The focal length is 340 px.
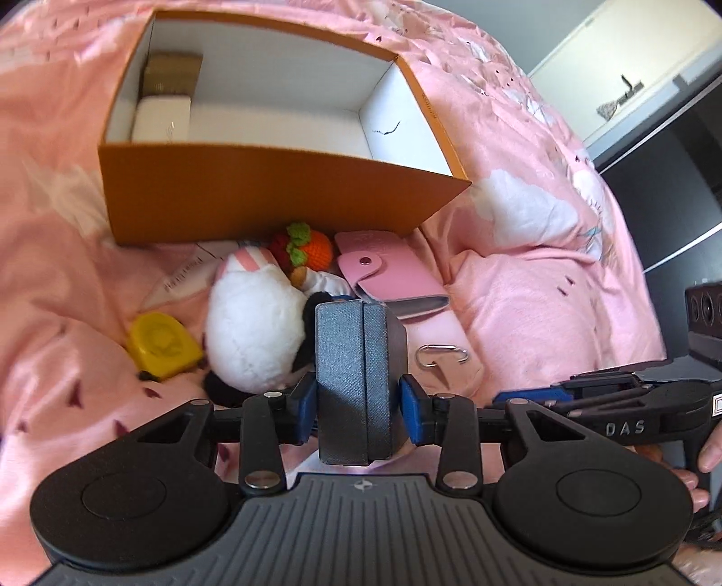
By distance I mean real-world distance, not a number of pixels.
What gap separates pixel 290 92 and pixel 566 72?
8.075ft

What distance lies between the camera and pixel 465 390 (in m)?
0.24

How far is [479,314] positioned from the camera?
1.024 ft

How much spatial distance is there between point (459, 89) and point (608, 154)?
1.93 m

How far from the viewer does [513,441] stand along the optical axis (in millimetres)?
79

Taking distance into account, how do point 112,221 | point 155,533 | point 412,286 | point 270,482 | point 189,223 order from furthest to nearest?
1. point 412,286
2. point 189,223
3. point 112,221
4. point 270,482
5. point 155,533

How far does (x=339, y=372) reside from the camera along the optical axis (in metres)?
0.14

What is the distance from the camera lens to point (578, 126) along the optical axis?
1702mm

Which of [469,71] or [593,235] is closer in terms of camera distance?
[593,235]

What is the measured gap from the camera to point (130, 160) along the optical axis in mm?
146

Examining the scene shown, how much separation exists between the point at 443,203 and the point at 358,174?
0.363ft

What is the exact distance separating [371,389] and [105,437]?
0.13m

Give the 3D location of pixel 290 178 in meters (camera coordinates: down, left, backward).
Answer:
(-0.083, 0.049, -0.215)

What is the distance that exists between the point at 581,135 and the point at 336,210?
2.30 m

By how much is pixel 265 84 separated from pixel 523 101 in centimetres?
87.7

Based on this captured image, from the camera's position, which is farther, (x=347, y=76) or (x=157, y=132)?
(x=347, y=76)

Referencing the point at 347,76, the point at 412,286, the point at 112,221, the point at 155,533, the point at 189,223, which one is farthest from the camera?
the point at 347,76

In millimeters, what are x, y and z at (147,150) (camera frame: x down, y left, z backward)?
(-83, 119, -146)

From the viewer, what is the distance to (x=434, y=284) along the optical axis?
0.29 metres

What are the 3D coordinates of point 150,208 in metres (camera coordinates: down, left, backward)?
(-0.063, 0.145, -0.192)

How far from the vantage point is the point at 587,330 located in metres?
0.28

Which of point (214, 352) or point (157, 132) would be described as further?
point (157, 132)

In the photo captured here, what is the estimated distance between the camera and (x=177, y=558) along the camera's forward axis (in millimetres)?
35
